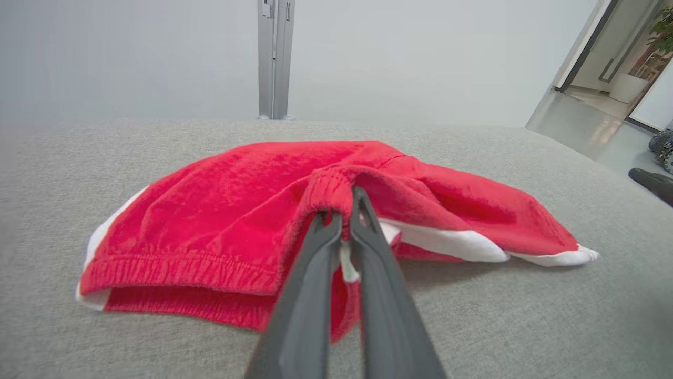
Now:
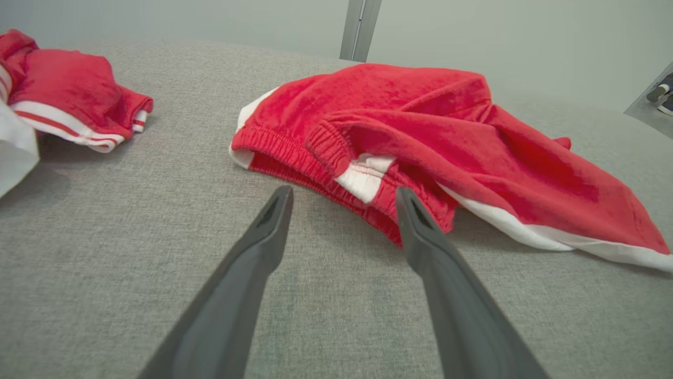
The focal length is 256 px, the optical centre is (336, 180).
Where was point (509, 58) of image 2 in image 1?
[419, 90]
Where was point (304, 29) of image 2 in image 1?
[216, 84]
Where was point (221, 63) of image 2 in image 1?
[94, 153]
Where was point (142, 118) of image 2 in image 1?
out of view
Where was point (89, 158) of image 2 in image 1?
out of view
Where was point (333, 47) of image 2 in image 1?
[251, 99]
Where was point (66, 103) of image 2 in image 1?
out of view
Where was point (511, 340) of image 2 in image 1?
on the gripper
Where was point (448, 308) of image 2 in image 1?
on the gripper
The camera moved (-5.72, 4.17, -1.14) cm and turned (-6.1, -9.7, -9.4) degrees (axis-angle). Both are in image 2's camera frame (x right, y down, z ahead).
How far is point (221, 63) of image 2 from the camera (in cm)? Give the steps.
Same point in image 1: (94, 153)
Lens distortion: too large to triangulate
Depth ≈ 28.5 cm
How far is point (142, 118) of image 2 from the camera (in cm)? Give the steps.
Same point in image 1: out of view, so can't triangulate
Depth ≈ 18.3 cm
